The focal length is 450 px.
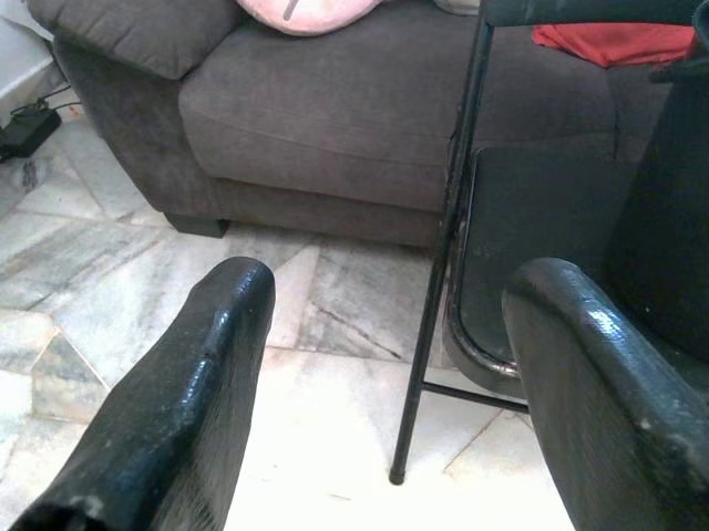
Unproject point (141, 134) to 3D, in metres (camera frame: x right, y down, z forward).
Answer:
(-0.384, -0.241, 0.811)

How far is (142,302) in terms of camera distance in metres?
0.928

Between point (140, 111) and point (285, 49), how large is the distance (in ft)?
0.904

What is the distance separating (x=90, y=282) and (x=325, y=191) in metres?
0.565

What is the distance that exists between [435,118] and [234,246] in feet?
1.831

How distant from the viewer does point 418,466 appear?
71.7cm

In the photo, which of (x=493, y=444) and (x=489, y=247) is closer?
(x=489, y=247)

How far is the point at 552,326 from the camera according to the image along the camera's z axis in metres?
0.082

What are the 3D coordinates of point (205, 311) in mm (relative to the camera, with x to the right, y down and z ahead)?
(-25, 8, 76)

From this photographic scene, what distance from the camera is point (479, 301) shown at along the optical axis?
1.461ft

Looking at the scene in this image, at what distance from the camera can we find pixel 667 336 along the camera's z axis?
0.406 meters

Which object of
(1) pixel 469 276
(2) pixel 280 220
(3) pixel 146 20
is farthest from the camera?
(2) pixel 280 220

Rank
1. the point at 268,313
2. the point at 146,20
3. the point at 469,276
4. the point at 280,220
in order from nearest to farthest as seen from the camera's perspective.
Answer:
the point at 268,313
the point at 469,276
the point at 146,20
the point at 280,220

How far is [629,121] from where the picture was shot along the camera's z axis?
0.660 metres

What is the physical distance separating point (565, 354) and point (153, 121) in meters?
0.845

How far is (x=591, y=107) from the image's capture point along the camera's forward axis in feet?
2.186

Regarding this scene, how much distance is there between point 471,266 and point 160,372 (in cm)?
44.2

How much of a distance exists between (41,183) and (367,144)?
3.188 feet

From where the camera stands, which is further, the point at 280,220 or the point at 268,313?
the point at 280,220

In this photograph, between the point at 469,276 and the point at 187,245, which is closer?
the point at 469,276

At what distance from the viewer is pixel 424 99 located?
672mm

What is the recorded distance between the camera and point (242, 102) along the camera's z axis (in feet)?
2.332

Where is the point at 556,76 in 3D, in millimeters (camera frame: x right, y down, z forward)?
(315, -294, 687)
